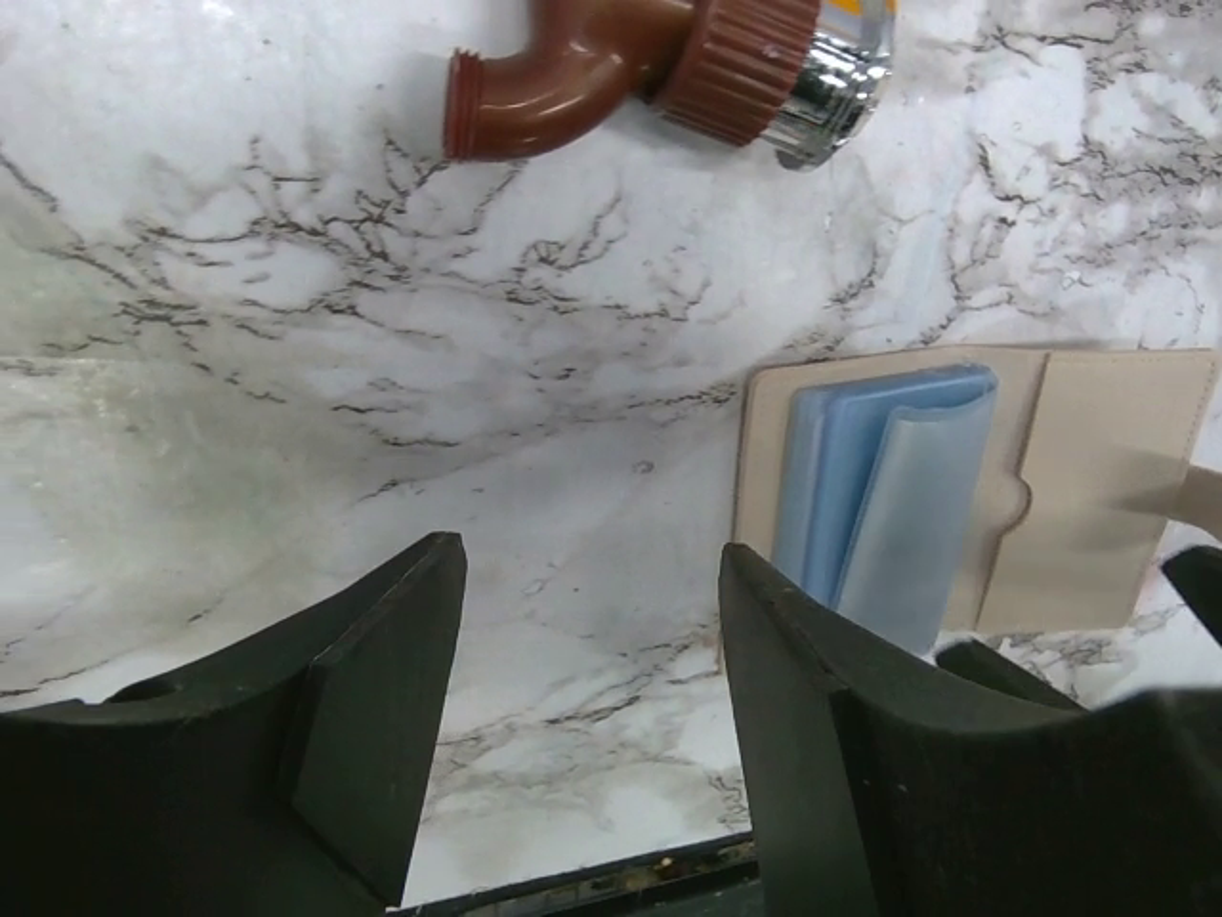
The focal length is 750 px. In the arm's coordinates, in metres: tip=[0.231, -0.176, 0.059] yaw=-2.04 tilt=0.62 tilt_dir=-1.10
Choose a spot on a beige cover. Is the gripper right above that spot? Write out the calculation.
Beige cover: pixel (1093, 438)
Spot straight below the gripper: (518, 476)
Offset right in the image: about 0.184 m
Offset up in the image: about -0.009 m (measured in the arm's xy plane; from this camera angle, the point appears above the landing spot)
Image right, in the arm's axes = (cos(yaw), sin(yaw)) = (cos(-2.04), sin(-2.04)) = (-0.452, -0.892)
Image up, in the arm's axes = (-sin(yaw), cos(yaw)) = (0.892, -0.452)
Move = offset right * image right + offset up * image up = 0.184 * (-0.452, -0.892) + (-0.009) * (0.892, -0.452) = (-0.091, -0.160) m
Target = tip + move = (0.231, -0.176) + (-0.091, -0.160) = (0.140, -0.336) m
Distance to move = sqrt((-0.091)^2 + (-0.160)^2) = 0.184 m
Lined up (within 0.02 m)? 0.184 >= 0.02, so no
